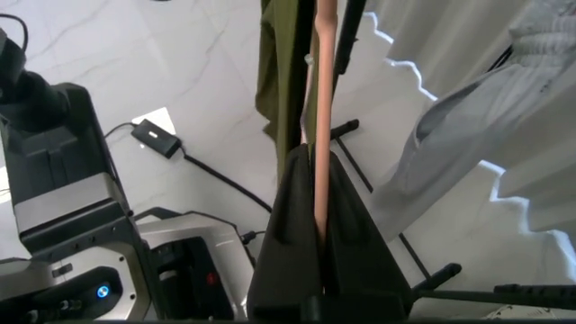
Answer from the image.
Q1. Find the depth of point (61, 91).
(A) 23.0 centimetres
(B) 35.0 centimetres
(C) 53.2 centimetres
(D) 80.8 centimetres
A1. C

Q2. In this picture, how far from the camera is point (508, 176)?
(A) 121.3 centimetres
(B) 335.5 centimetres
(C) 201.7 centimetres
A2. A

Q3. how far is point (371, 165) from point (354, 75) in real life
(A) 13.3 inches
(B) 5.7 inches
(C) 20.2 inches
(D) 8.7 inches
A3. C

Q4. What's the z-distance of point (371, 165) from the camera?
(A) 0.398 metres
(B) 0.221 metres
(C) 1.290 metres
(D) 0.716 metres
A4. C

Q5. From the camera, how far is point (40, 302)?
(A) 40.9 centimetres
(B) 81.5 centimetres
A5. A

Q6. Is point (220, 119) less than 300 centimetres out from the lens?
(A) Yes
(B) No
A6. A

